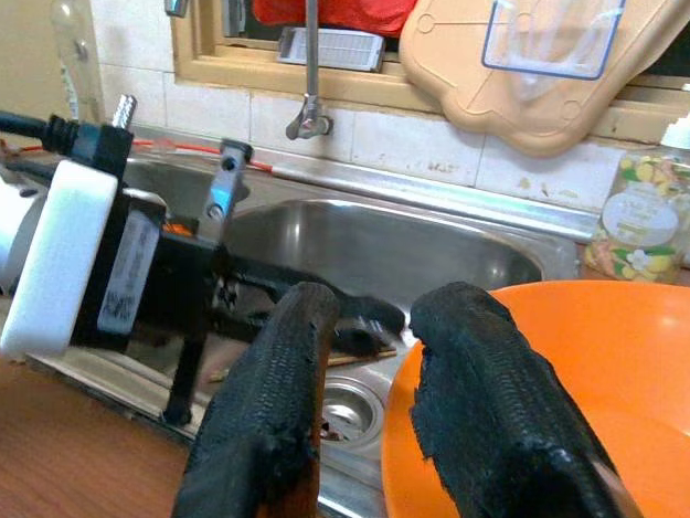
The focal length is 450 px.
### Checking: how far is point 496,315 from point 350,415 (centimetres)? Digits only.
41.8

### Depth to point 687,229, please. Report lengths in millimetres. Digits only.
394

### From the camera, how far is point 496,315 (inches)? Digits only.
3.3

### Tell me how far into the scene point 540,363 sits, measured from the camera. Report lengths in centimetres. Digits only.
6.9

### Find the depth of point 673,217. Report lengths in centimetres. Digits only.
39.2

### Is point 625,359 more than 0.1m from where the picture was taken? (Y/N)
Y

